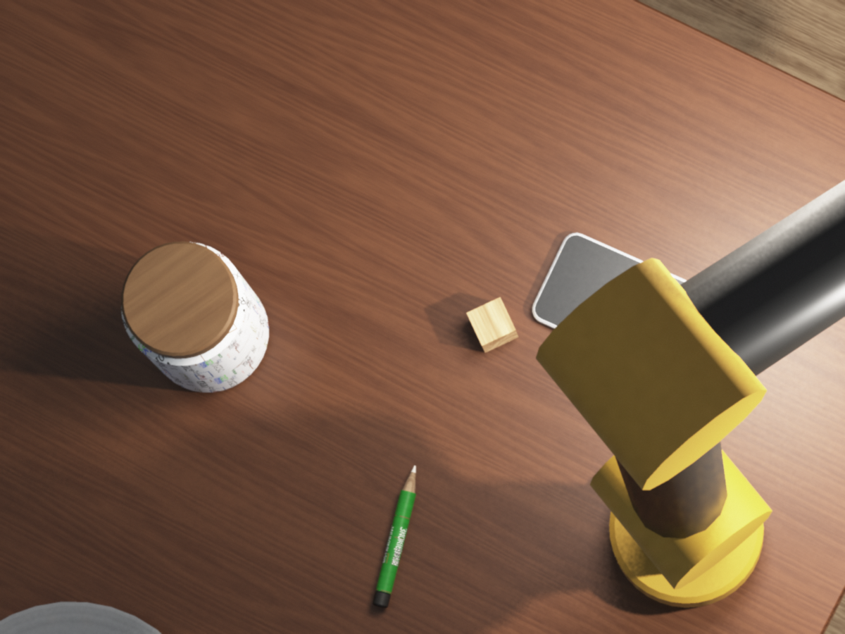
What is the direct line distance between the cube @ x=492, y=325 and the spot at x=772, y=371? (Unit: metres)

0.21m.

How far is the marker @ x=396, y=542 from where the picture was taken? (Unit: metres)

2.39m.

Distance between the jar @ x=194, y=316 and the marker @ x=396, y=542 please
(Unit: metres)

0.23m.

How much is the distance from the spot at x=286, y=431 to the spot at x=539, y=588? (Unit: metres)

0.22m.

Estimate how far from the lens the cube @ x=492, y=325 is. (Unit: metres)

2.40m.

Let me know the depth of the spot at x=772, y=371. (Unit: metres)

2.40m.

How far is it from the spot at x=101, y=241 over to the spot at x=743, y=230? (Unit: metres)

0.48m.

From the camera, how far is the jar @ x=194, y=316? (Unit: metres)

2.31m.

